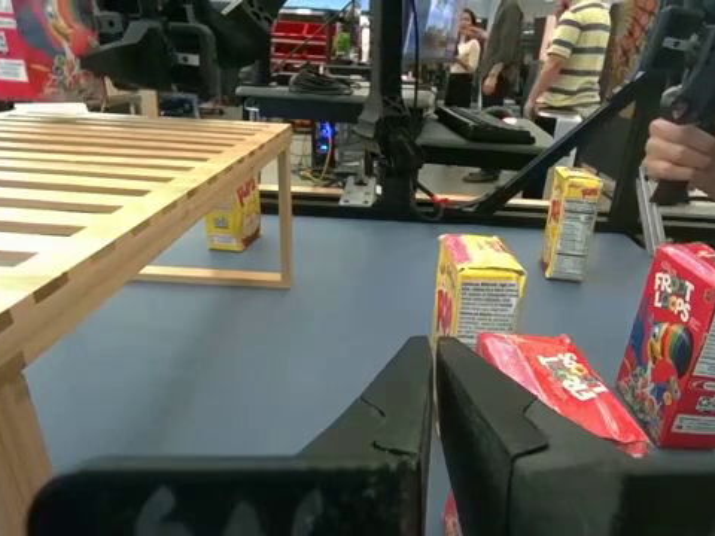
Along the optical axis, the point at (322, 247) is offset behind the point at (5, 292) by 503 mm.
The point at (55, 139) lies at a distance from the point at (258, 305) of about 219 mm.
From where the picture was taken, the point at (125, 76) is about 437 mm away.
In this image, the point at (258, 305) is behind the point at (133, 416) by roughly 149 mm.
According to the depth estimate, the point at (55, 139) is 346 mm from the camera.
